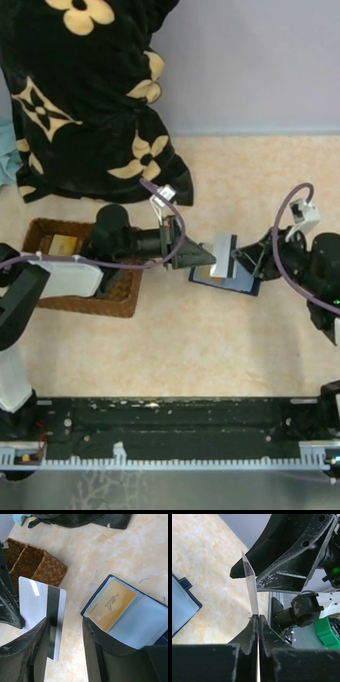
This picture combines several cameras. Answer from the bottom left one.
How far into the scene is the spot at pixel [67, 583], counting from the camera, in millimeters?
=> 378 millimeters
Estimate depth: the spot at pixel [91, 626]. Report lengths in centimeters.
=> 11.4 centimeters
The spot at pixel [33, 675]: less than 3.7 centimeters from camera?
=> no
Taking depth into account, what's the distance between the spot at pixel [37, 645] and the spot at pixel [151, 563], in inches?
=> 10.2 inches
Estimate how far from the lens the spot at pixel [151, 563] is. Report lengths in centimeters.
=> 28.1 centimeters
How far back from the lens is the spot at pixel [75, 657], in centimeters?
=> 29.7 centimeters
